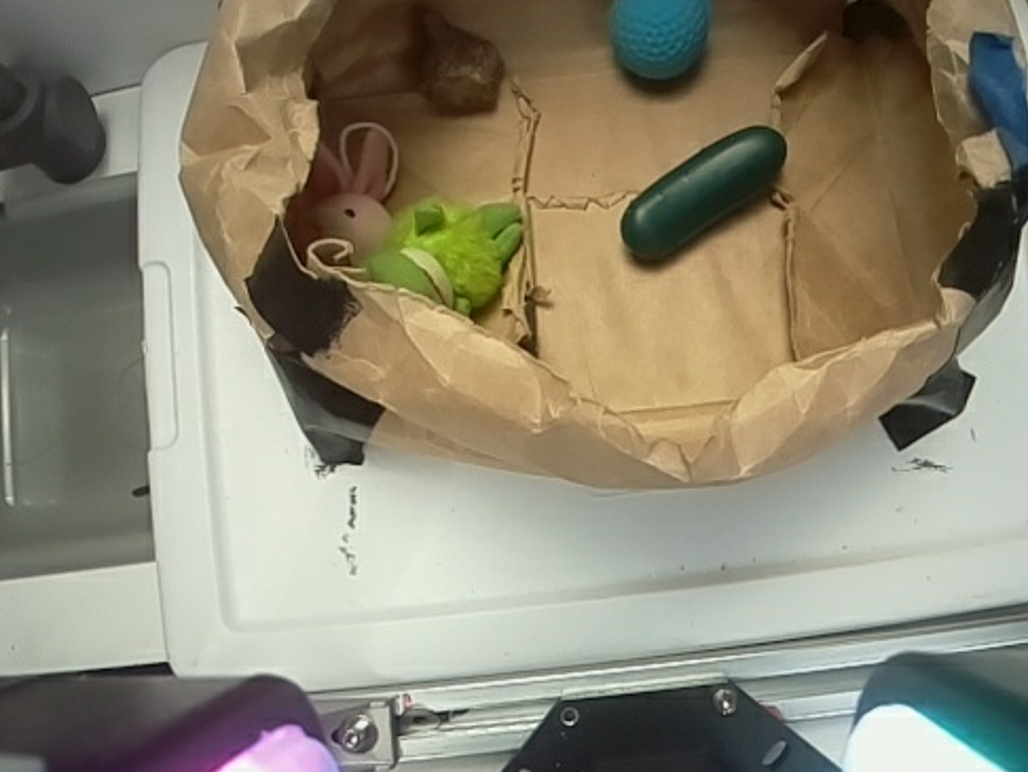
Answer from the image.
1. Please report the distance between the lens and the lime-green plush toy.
255 millimetres.
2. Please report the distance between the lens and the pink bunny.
281 millimetres.
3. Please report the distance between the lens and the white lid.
277 millimetres.
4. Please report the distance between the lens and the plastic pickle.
271 millimetres.
